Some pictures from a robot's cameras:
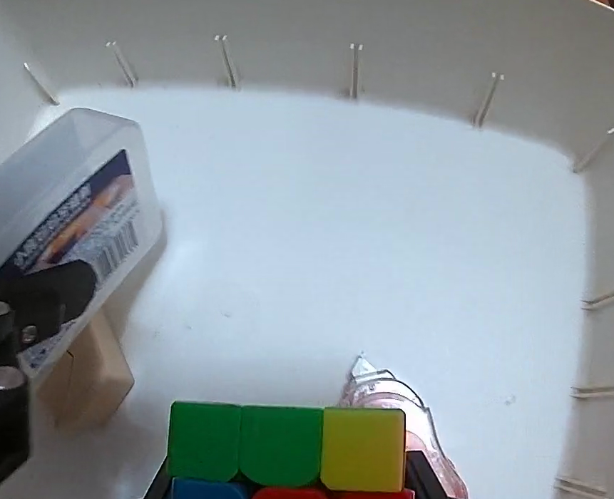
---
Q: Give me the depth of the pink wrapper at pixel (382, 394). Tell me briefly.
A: Roughly 14.0 centimetres from the viewpoint.
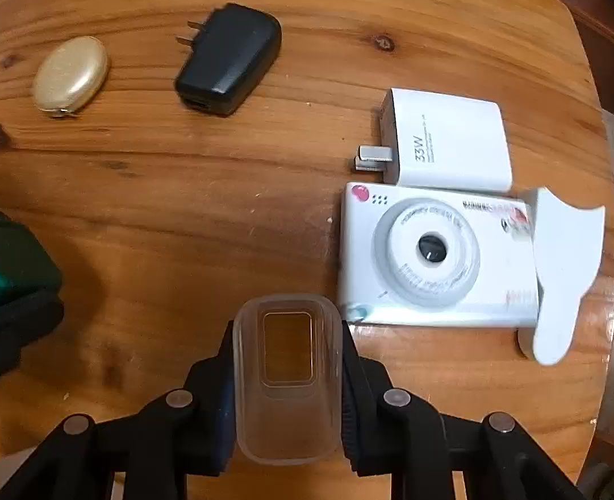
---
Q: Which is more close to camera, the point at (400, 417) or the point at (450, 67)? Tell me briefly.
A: It looks like the point at (400, 417) is nearer.
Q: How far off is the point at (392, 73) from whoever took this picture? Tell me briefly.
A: Maybe 15.8 centimetres.
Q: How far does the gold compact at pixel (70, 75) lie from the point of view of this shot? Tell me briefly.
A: Its depth is about 13.9 centimetres.
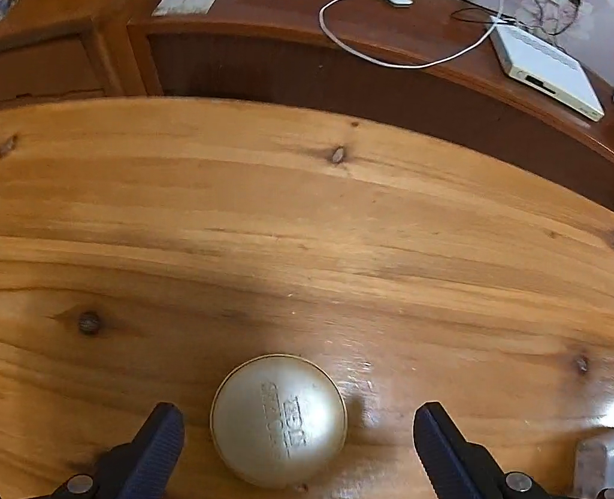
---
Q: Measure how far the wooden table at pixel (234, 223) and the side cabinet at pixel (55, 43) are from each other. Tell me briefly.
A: approx 67.4 centimetres
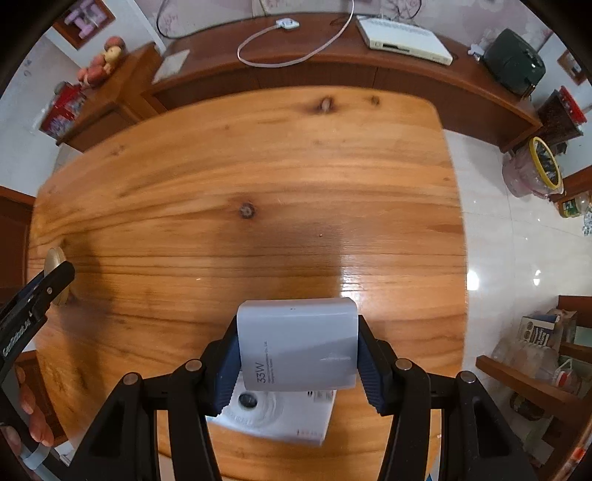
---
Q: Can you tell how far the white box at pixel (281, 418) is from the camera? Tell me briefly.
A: 11.5 centimetres.
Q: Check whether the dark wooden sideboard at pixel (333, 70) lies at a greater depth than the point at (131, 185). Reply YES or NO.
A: YES
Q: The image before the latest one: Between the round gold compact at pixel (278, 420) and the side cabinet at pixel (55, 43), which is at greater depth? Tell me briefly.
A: I think the side cabinet.
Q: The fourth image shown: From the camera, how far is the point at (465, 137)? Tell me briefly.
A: Depth: 75.4 centimetres.
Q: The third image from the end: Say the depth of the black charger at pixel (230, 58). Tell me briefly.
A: Maybe 13.3 centimetres.
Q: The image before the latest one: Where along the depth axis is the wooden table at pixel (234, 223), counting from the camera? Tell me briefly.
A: Somewhere near 16.0 centimetres.
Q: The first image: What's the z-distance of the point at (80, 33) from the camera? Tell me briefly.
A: That's 18.0 centimetres.
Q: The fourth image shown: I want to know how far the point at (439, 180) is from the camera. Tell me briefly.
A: Approximately 14.6 centimetres.
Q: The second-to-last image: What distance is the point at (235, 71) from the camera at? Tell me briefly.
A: I'd say 75.2 centimetres.
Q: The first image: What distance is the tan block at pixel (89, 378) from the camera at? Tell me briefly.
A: Close to 13.5 centimetres.
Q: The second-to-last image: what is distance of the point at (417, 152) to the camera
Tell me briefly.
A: Estimated at 19.0 centimetres.
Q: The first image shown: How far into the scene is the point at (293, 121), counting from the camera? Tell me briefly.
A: Roughly 19.0 centimetres from the viewpoint.
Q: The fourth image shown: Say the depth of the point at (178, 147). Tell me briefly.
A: That's 16.1 centimetres.
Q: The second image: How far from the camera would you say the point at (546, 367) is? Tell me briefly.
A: Looks like 14.4 centimetres.
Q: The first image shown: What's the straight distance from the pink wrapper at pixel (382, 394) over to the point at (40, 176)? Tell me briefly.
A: Close to 12.8 centimetres.
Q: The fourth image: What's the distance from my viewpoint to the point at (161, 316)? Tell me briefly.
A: Roughly 15.2 centimetres.
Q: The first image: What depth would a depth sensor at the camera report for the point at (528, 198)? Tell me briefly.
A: 17.0 centimetres from the camera.
